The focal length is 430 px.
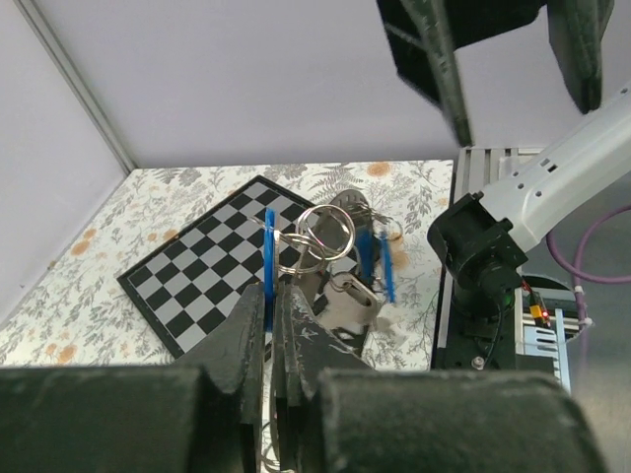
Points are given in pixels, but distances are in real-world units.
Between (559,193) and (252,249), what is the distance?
0.415 m

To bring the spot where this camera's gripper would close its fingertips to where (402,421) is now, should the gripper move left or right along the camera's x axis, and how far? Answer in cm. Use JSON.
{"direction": "right", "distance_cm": 2.0}

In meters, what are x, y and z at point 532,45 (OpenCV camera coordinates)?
(0.296, -0.261, 0.603)

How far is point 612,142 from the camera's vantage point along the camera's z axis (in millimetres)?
381

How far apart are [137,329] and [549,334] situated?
21.57 inches

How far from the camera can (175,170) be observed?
3.039 feet

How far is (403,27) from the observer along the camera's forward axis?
7.26 inches

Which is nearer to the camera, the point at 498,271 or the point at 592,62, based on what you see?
the point at 592,62

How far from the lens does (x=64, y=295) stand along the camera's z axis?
718mm

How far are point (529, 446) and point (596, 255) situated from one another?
0.610 meters

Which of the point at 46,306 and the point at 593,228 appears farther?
the point at 46,306

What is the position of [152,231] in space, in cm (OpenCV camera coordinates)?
(-31.3, -1.0, 78.8)

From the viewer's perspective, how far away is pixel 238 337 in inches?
3.61

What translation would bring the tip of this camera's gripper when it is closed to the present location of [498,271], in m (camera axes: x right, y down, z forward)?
(0.186, 0.013, 0.266)

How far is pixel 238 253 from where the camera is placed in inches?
25.96

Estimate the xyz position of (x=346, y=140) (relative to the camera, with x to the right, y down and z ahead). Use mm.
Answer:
(55, -177, 792)

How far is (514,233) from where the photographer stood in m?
0.410

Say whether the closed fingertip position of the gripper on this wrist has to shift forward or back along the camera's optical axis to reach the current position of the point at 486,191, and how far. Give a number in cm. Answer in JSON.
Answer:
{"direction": "forward", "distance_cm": 28.6}

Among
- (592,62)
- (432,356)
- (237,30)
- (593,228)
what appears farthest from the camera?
(237,30)

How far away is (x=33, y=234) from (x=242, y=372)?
2.885ft

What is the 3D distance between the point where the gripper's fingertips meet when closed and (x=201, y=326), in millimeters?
460

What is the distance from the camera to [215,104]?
2.645 feet

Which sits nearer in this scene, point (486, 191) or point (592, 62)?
point (592, 62)

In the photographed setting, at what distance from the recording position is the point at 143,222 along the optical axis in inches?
32.14

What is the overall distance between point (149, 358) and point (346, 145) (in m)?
0.500

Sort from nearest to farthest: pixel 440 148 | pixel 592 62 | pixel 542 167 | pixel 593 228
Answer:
pixel 592 62 → pixel 542 167 → pixel 593 228 → pixel 440 148

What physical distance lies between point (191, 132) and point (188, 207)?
0.172m
